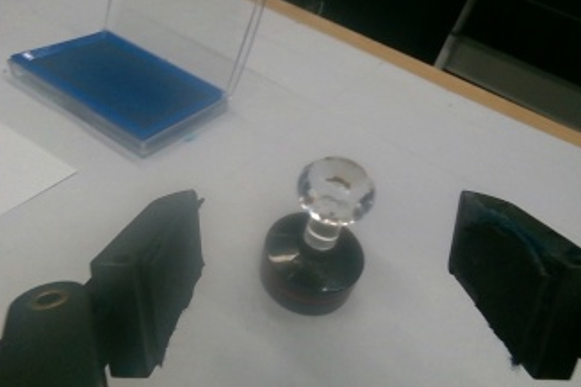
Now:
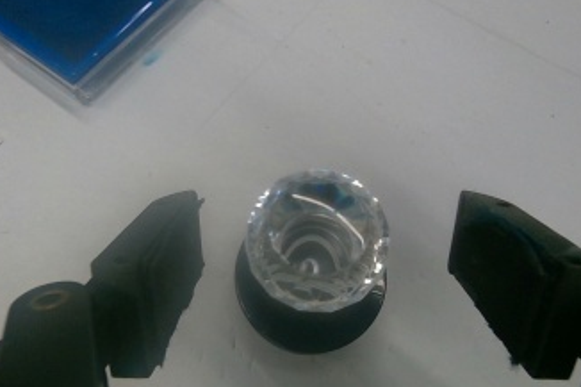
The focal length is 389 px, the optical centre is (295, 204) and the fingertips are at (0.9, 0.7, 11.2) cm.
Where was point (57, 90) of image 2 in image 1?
[124, 148]
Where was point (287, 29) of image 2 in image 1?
[284, 133]
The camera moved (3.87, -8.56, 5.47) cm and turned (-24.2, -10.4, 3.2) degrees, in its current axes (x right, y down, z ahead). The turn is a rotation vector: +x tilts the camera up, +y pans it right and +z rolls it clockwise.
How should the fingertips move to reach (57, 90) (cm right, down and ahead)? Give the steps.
Match in image 1: (124, 148)
Lens distortion: small
With the camera's turn undone = (124, 148) rotated by (24.2, 10.4, -3.2) degrees = (176, -23)
Disparity in x = 176 - 57 = 119 px
Pixels from centre = 176 - 295 = -119 px
Depth = (focal length * move right - pixels from centre * move ahead) / disparity = (389 * 3.87 - (-119) * 5.47) / 119 = (1505.43 - (-650.93)) / 119 = 2156.36 / 119 = 18.1 cm
Right of the camera = (x - centre x) * depth / focal length = (57 - 295) * 18.1 / 389 = -11.1 cm
Down from the camera = (y - centre y) * depth / focal length = (90 - 204) * 18.1 / 389 = -5.3 cm
Offset = (right, down, depth) - fingertips = (-11.1, -5.3, 18.1) - (0.9, 0.7, 11.2) = (-12.0, -6.0, 6.9) cm
Would the fingertips close on that exact spot? no
